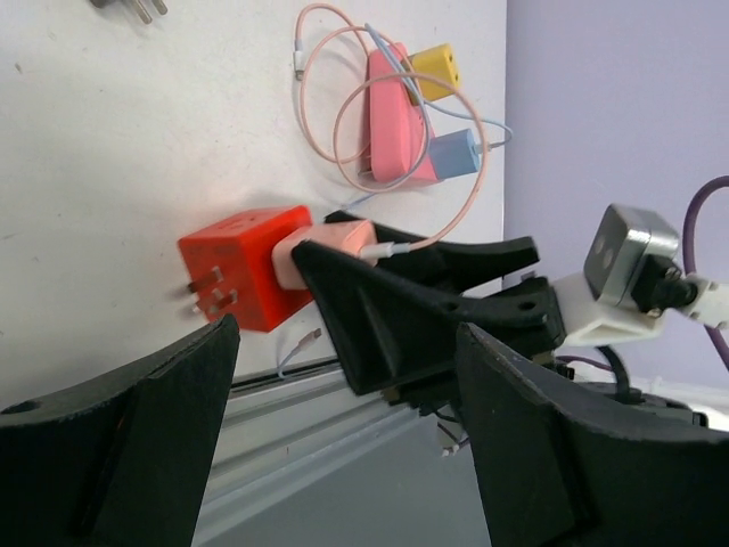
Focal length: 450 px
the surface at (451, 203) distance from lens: 0.590m.
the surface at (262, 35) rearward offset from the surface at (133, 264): 0.072m.
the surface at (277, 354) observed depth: 0.338m.
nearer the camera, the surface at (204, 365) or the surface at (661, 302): The surface at (204, 365).
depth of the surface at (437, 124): 0.553m.
